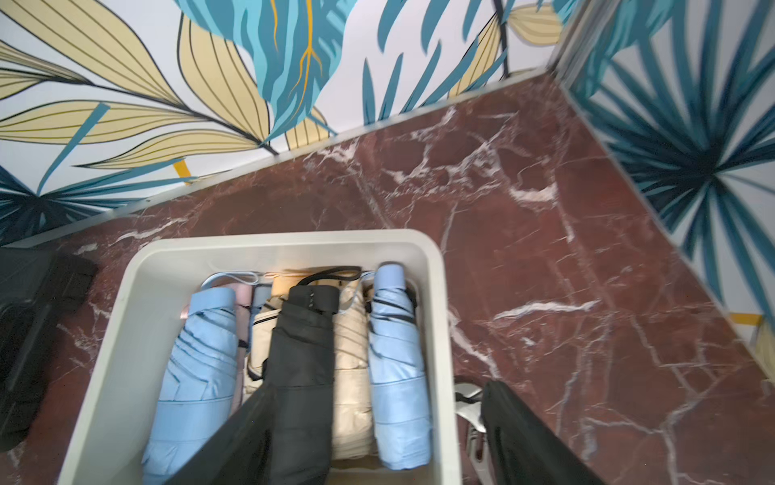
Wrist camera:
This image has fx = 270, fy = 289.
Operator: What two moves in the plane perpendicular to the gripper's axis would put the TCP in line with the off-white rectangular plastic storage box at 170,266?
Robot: left by 0.178 m, down by 0.034 m
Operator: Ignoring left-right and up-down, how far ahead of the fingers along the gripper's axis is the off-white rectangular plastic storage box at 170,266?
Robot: 0.131 m
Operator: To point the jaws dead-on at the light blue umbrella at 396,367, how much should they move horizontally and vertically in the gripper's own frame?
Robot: right by 0.012 m, down by 0.097 m
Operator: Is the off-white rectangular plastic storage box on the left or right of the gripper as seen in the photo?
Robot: left
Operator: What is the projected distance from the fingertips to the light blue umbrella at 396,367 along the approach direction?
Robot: 0.090 m
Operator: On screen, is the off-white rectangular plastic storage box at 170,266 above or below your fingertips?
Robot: above
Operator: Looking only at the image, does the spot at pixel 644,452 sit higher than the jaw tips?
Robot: no
